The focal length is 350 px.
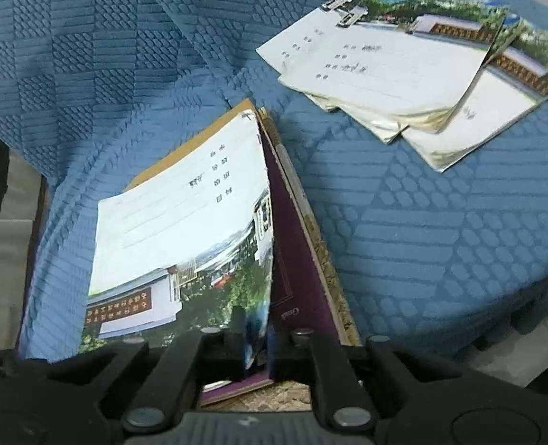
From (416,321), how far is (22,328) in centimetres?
42.5

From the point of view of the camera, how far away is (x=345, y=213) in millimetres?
218

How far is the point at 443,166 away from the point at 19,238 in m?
0.527

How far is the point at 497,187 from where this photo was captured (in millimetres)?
173

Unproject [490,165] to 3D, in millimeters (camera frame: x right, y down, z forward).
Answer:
(132, -35, 181)

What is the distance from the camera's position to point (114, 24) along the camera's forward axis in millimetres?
355

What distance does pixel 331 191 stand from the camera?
23.1 centimetres

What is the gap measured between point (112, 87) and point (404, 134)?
0.385 meters

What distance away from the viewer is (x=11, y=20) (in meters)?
0.292

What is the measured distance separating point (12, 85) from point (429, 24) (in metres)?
0.508

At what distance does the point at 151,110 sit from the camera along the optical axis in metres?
0.426

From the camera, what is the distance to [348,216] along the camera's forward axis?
0.217 metres

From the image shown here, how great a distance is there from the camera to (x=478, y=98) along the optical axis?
20.3 cm

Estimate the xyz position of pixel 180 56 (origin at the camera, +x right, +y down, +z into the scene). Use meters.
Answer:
(-0.118, -0.220, 0.411)

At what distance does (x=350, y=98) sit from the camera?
25.8cm

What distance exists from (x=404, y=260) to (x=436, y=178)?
0.056 metres

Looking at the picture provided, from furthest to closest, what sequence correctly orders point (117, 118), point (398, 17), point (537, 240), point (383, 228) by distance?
1. point (117, 118)
2. point (398, 17)
3. point (383, 228)
4. point (537, 240)

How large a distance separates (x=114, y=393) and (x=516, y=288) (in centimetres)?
17.7

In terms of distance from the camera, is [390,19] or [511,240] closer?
[511,240]

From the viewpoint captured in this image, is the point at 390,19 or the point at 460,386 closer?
the point at 460,386

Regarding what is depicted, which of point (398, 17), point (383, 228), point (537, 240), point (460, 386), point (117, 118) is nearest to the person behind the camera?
point (460, 386)

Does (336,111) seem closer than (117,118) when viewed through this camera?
Yes

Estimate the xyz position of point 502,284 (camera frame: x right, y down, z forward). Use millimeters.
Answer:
(118, 30, 149)
